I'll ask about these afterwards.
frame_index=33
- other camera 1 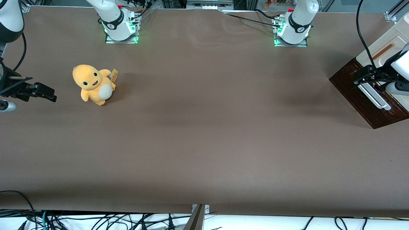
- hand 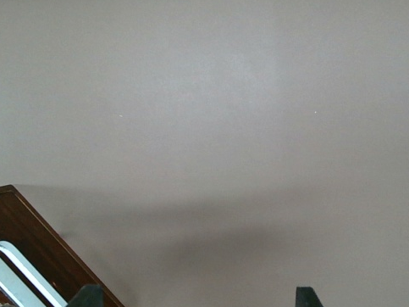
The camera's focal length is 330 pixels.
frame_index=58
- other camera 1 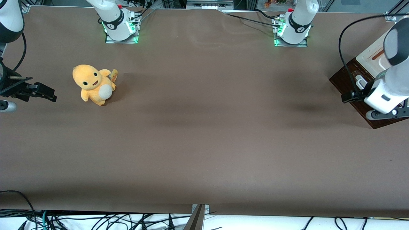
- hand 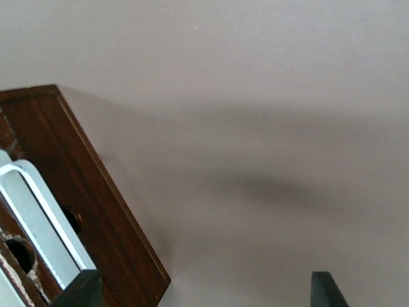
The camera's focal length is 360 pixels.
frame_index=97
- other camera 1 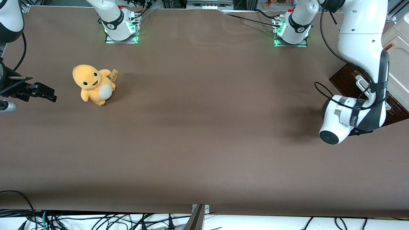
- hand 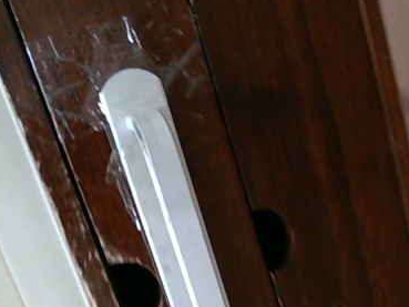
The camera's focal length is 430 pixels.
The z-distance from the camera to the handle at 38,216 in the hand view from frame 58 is 41.4cm.
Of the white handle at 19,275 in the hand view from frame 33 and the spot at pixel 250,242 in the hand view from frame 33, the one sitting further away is the spot at pixel 250,242 in the hand view from frame 33.
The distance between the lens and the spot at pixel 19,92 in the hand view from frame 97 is 20.5cm.
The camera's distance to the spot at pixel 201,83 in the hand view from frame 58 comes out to 47.5cm.
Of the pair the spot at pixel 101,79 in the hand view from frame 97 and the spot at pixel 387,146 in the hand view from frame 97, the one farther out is the spot at pixel 387,146 in the hand view from frame 97.
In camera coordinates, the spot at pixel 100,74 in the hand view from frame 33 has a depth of 56.3cm.
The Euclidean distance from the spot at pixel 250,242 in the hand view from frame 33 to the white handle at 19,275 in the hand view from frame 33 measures 36.1cm.
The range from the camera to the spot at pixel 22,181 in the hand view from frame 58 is 41.5cm.
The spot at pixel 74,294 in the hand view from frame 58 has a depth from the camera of 12.7cm.
